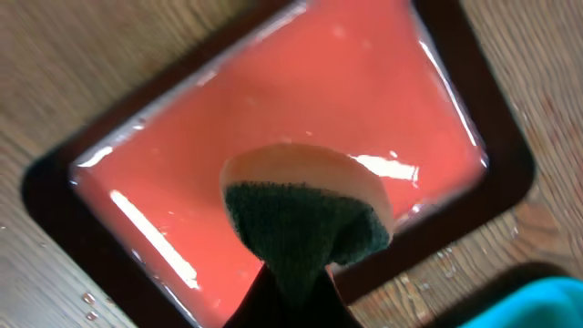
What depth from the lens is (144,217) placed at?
213 millimetres

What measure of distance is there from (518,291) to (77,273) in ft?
1.136

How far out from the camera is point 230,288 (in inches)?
9.04

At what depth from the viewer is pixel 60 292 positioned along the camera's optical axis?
23.1 cm

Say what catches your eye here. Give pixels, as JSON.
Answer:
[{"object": "green-and-cream scrub sponge", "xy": [305, 214]}]

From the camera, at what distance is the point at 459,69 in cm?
18.4

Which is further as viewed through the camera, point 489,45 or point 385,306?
point 385,306

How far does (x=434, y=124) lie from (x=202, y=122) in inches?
6.25

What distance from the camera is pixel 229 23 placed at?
192mm

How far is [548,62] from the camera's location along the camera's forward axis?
20.7 centimetres

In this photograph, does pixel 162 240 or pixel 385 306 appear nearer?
pixel 162 240

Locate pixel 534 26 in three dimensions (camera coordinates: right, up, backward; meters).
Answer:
(0.166, 0.095, -0.201)

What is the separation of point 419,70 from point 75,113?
0.773 ft

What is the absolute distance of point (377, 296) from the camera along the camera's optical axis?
24.3 cm

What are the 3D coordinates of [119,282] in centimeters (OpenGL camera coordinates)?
(-11.6, -7.9, -19.6)

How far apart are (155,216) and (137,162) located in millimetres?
41

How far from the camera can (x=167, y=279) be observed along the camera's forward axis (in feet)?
0.738

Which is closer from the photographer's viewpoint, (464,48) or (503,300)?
(464,48)
